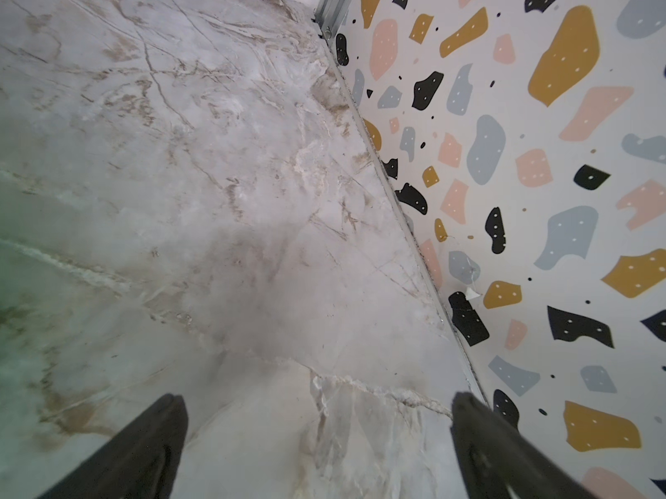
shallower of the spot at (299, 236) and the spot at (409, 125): the spot at (299, 236)
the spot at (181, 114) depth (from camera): 0.222 m
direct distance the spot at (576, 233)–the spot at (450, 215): 0.114 m
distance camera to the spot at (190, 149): 0.215 m
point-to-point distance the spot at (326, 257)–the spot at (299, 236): 0.028 m
